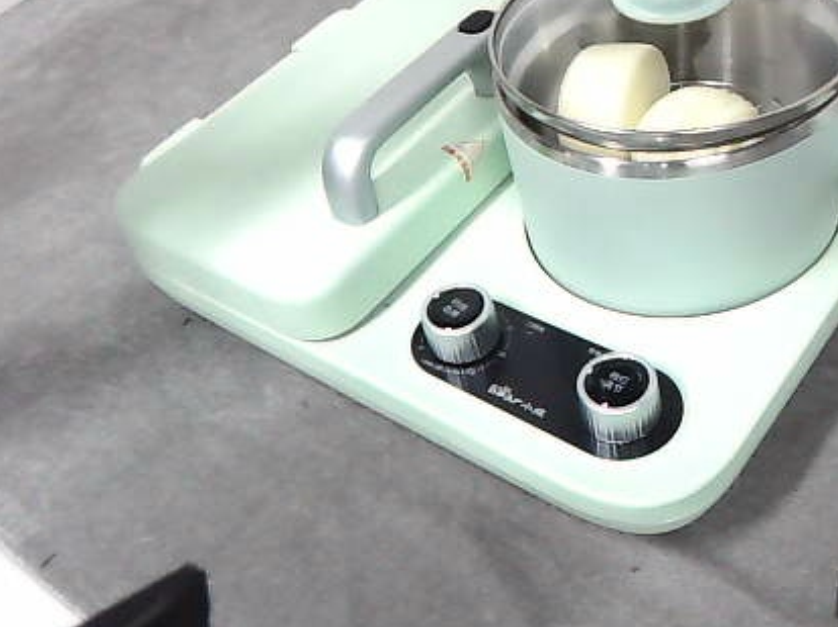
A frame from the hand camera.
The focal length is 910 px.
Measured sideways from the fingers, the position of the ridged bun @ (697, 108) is 7.5 cm to the right.
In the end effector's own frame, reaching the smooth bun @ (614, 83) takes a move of 4.0 cm to the right, 4.5 cm up and 31.8 cm forward.
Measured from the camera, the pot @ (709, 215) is 36.1 cm away.
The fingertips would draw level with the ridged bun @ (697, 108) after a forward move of 30.4 cm.
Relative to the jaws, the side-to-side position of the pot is 7.4 cm to the right.
